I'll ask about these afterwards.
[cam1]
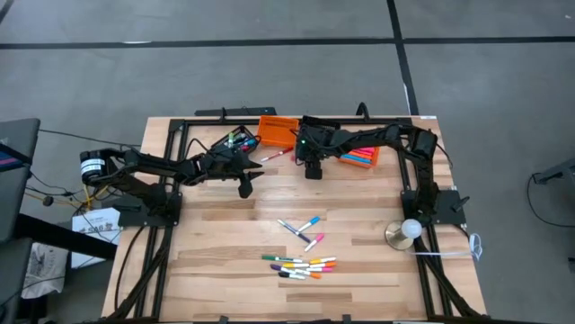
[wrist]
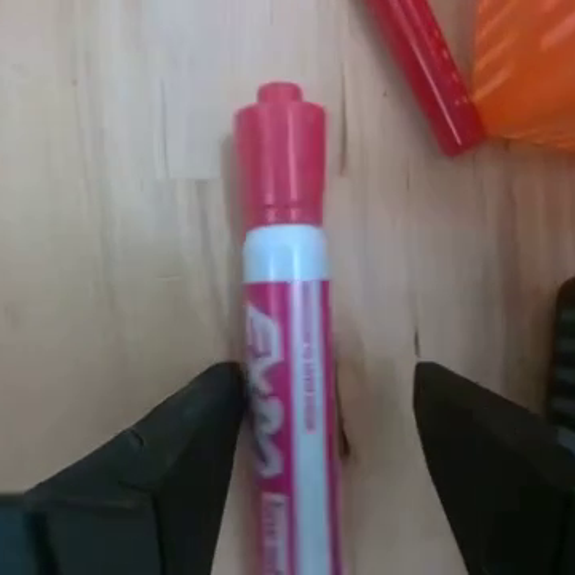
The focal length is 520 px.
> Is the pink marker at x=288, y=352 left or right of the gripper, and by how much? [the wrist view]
Left by 0.8 centimetres
